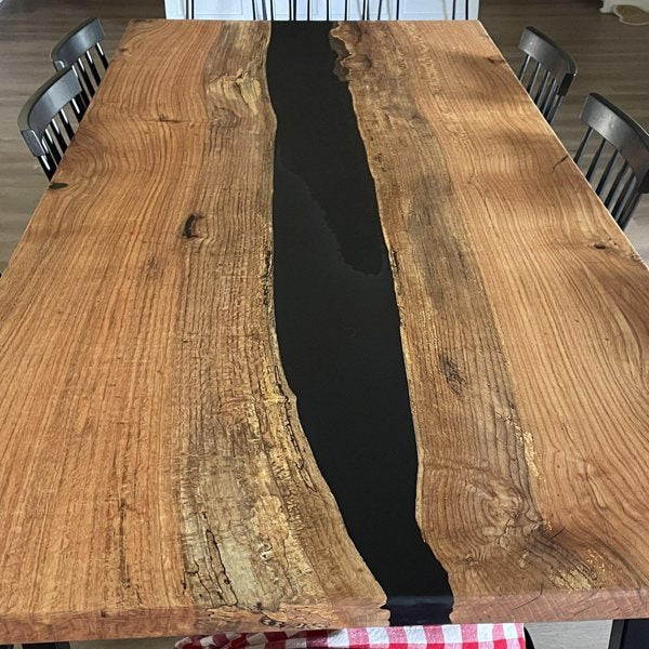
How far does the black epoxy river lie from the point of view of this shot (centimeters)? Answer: 271
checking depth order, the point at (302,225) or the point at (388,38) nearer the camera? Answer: point at (302,225)
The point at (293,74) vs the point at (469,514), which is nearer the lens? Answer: point at (469,514)
